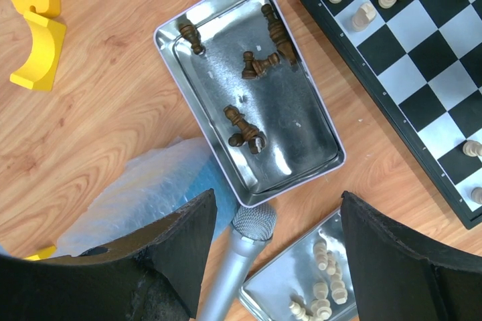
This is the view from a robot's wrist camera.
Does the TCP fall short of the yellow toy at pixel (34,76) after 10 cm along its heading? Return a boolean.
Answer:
true
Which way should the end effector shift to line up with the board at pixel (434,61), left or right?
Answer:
right
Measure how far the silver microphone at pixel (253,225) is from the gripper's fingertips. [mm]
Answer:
157 mm
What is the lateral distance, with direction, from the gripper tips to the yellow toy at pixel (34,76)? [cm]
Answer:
left by 26.2 cm
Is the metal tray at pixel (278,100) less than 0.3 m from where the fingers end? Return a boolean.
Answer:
true
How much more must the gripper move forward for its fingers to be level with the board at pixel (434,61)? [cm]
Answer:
17.3 cm
